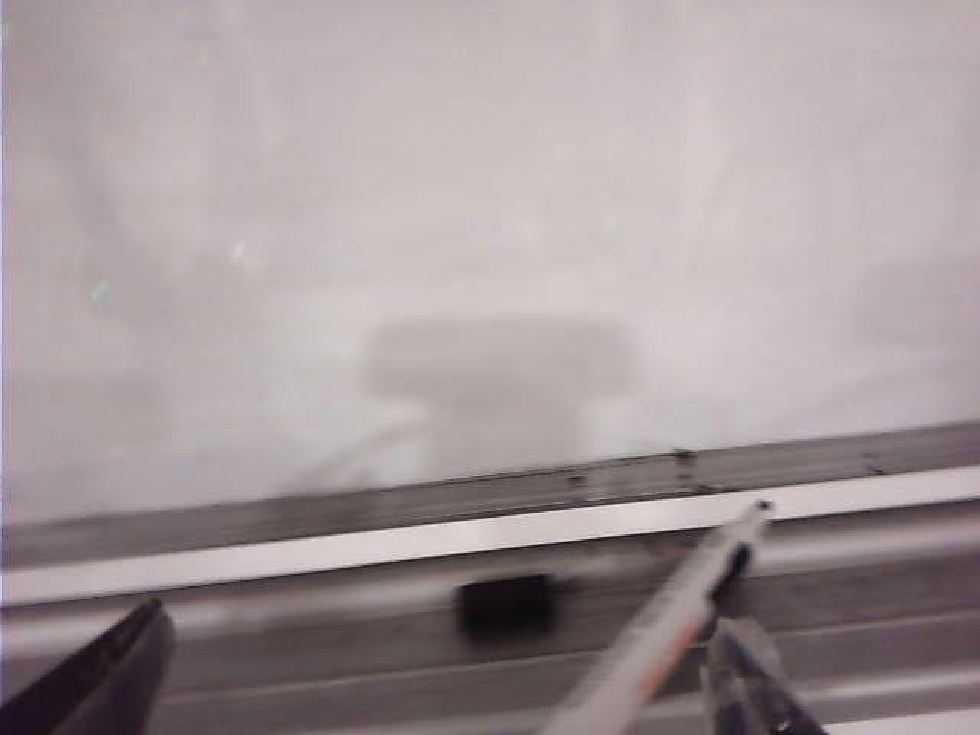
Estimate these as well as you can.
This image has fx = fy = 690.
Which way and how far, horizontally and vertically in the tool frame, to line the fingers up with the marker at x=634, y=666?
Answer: right by 1.8 inches; down by 3.4 inches
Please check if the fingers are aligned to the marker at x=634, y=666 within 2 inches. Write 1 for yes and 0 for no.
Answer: 0
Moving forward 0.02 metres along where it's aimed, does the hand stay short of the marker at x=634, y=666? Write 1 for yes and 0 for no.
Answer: 1
